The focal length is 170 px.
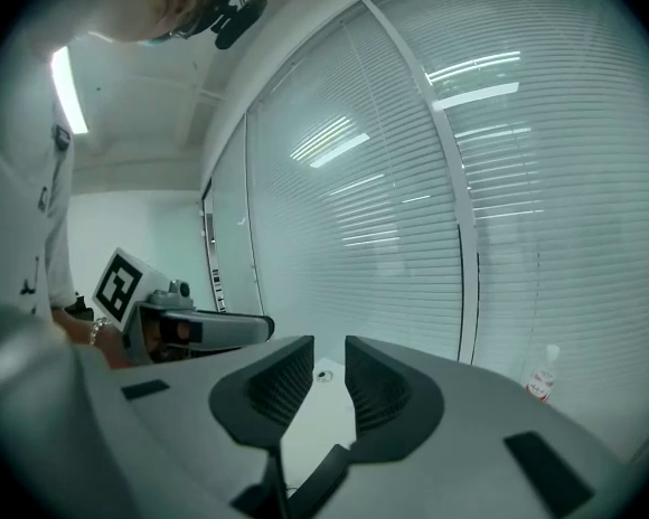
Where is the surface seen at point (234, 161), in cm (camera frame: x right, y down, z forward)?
(-76.0, -81.1, 120.9)

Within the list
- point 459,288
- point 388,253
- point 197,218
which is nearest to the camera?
point 459,288

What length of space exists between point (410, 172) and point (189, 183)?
3.429m

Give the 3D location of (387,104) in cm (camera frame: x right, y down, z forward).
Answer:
(18.9, -48.1, 38.9)

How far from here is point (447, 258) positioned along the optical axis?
36.8 cm

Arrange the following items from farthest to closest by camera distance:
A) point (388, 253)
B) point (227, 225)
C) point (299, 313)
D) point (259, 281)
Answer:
point (227, 225) > point (259, 281) > point (299, 313) > point (388, 253)

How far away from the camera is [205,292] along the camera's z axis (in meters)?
2.587

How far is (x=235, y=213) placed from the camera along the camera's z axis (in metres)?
1.239

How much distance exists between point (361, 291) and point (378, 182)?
35.3 centimetres

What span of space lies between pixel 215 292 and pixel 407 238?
125.89 inches

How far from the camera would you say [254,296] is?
3.772ft

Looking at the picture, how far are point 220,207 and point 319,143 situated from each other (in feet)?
4.638

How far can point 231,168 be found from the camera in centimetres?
127.7

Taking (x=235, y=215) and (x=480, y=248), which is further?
(x=235, y=215)

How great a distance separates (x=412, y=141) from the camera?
372 mm

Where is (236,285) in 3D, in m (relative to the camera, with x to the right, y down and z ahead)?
(-0.788, 0.236, 1.424)

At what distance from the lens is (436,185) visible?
35.7cm

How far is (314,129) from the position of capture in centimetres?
59.7

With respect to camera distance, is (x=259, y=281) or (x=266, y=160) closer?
(x=266, y=160)

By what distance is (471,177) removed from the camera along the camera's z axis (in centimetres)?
29.0

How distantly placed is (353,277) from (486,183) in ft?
1.541

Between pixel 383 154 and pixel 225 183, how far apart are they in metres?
1.524
